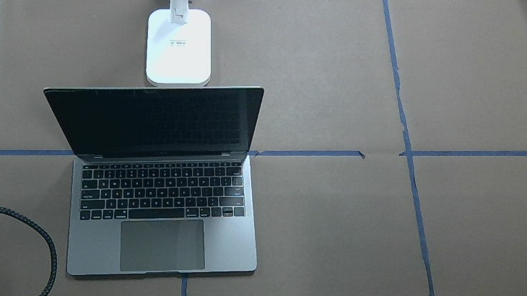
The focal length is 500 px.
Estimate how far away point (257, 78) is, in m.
0.954
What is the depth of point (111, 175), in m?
0.866
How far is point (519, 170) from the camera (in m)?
0.892
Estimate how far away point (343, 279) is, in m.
0.821
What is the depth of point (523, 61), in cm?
97.5
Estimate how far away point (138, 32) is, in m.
0.991
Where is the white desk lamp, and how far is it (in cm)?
(178, 37), 96.1 cm
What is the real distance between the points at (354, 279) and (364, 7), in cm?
56.8
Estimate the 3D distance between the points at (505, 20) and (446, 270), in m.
0.552
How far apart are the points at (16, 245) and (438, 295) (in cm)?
69.2
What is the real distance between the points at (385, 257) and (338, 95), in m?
0.316
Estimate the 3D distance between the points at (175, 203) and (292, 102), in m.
0.297
